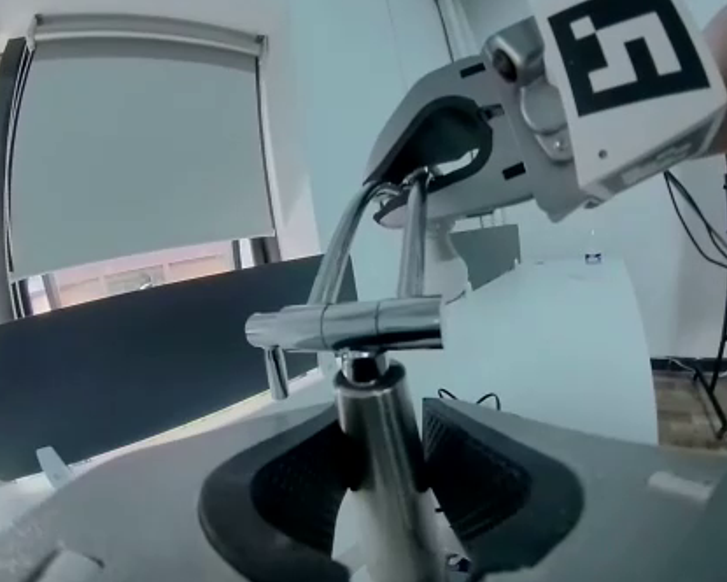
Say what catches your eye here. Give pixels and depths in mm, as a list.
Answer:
- short bar [344,326]: 88 mm

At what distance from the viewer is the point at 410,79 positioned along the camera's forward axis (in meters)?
0.94

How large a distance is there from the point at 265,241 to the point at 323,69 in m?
0.57

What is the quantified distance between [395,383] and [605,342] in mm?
572

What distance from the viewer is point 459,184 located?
0.434 feet

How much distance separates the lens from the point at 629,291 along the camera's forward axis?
59.3 centimetres

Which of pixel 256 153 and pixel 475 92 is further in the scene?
pixel 256 153

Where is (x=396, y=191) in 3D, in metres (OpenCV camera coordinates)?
(0.020, -0.063, 0.159)

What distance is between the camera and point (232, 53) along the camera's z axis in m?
0.64

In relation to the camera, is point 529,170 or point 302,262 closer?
point 529,170

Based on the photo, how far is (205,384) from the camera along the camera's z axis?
0.43 m

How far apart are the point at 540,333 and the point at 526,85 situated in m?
0.58

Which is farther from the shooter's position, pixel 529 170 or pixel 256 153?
pixel 256 153

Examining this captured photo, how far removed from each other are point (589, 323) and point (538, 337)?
0.15 meters

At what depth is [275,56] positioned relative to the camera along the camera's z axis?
0.64m

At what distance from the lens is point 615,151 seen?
61mm

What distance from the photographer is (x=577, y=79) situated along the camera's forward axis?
0.06m

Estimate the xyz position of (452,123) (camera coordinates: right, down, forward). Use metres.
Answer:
(0.056, -0.109, 0.146)
